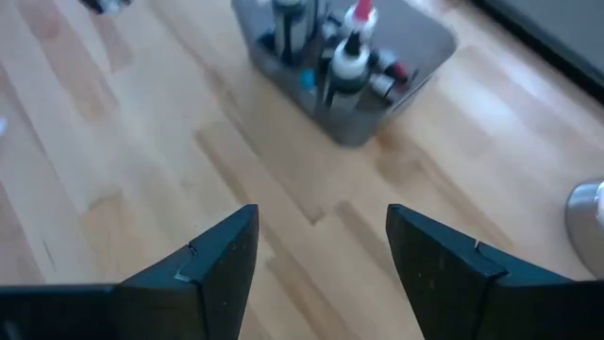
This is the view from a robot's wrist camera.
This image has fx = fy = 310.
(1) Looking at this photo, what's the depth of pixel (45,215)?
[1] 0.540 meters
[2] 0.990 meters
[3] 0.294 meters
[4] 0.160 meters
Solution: 3
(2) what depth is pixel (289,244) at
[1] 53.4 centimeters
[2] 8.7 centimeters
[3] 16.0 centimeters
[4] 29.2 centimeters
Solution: 4
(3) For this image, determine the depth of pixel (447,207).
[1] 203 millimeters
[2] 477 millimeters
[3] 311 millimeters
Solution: 3
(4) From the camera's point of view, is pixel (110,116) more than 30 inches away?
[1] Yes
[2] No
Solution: 2
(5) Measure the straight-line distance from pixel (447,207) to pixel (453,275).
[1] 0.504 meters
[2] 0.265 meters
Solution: 2
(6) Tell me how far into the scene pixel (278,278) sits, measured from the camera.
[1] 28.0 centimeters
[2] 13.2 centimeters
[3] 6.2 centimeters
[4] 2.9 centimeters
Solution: 1
